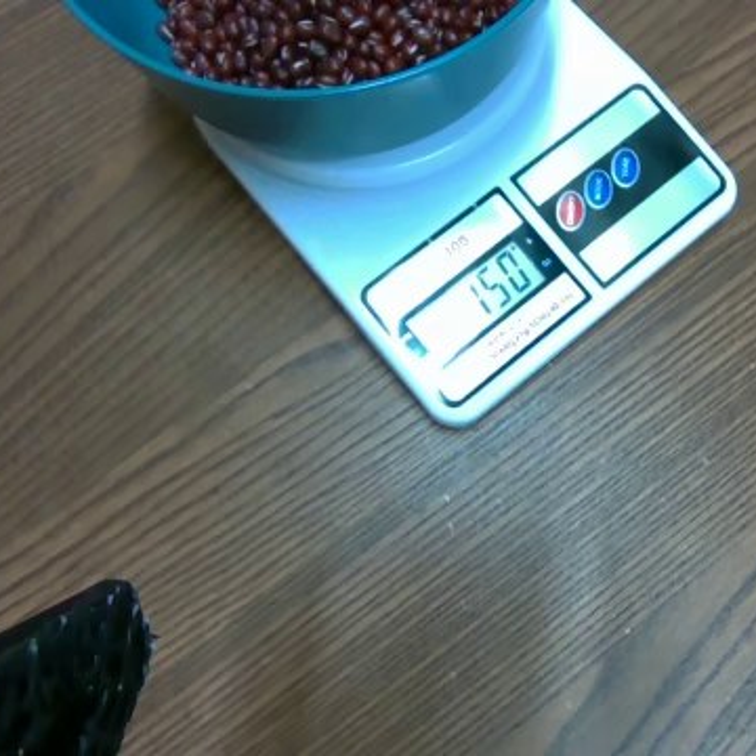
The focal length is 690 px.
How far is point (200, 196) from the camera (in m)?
0.283
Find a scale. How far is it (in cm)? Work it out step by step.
Position in the image: (484, 234)
Edge pixels: (324, 282), (615, 44)
Size in the image = √((615 - 324)² + (282 - 44)²) = 376 px
Actual size ≈ 15.1 cm
Depth = focal length × actual size / size in the image = 690 × 15.1 / 376 = 27.7 cm
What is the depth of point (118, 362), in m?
0.265
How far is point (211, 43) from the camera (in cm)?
23.8
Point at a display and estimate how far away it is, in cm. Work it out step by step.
Position in the image: (502, 280)
Edge pixels: (422, 344), (528, 259)
Size in the image = √((528 - 422)² + (344 - 259)²) = 136 px
Actual size ≈ 5.1 cm
Depth = focal length × actual size / size in the image = 690 × 5.1 / 136 = 25.9 cm
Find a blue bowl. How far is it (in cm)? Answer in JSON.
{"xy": [343, 122], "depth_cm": 19.6}
